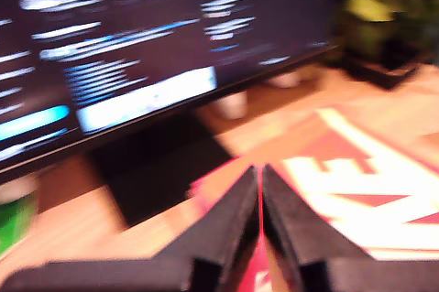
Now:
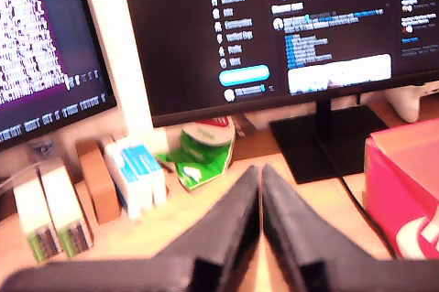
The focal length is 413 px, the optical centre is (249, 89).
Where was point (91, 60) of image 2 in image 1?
out of view
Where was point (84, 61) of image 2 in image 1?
out of view
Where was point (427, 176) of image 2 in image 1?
hidden
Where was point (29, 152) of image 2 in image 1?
out of view
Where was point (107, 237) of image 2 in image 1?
out of view
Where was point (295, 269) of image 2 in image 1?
on the gripper
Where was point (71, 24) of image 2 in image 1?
out of view
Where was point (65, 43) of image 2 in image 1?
out of view
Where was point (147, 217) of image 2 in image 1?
out of view
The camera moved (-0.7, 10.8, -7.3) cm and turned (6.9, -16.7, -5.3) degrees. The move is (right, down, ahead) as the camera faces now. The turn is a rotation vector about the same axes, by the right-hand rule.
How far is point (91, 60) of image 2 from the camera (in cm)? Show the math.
Same point in image 1: out of view, so can't triangulate
Estimated depth ≈ 53.1 cm
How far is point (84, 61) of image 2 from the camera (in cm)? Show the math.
Same point in image 1: out of view, so can't triangulate
Estimated depth ≈ 52.4 cm
